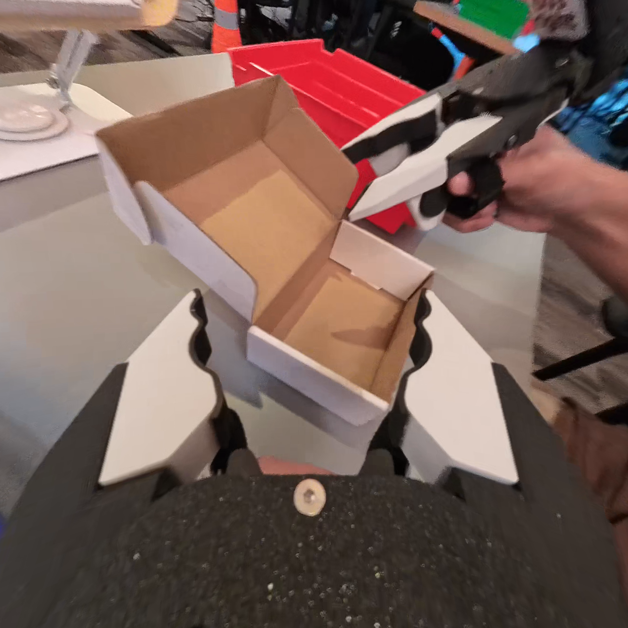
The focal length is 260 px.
Q: Please report the distance between the lens and the orange traffic cone at (226, 25). I need it in inches.
A: That's 54.0in.
Q: Which lies at a shorter distance from the camera: the surface at (474, 389) or the red bin at (326, 88)?
A: The surface at (474, 389), by the look of it.
Q: Looking at this photo, what's the depth of the box at (340, 326) in inches?
A: It's about 10.0in away.
Q: Depth ordering question: the surface at (255, 3) in front of the surface at (540, 568) relative to the camera?
A: No.
Q: Estimate the camera's range to the surface at (166, 98). I need it in inches.
A: It's about 16.4in away.
